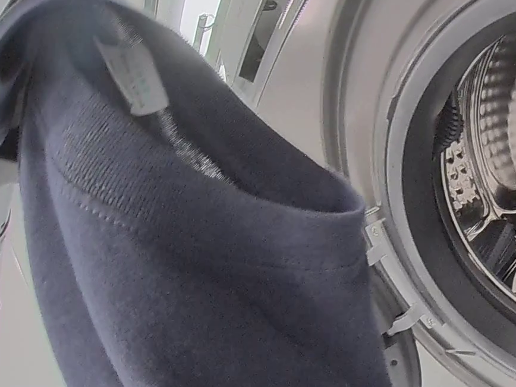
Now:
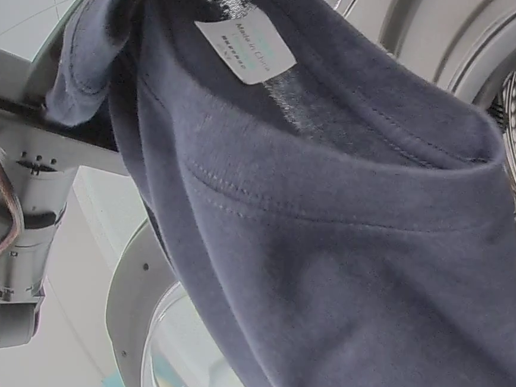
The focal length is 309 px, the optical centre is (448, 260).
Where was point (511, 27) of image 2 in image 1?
[458, 21]
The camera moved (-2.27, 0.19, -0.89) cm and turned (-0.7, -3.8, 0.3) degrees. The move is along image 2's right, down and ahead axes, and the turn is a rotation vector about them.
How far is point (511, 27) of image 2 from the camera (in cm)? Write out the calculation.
In image 1: (458, 21)
Lens distortion: too large to triangulate
Depth ≈ 15.2 cm
